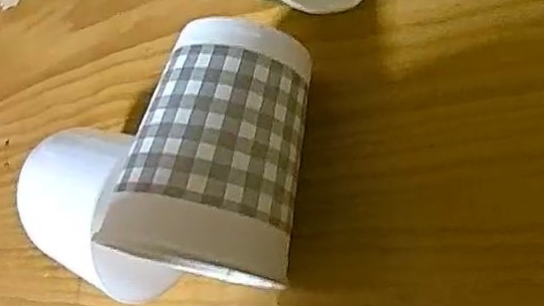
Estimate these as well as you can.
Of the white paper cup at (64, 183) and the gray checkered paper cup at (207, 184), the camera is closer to the gray checkered paper cup.
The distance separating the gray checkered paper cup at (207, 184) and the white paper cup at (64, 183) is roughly 9 centimetres.
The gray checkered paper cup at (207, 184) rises 7 centimetres from the table.
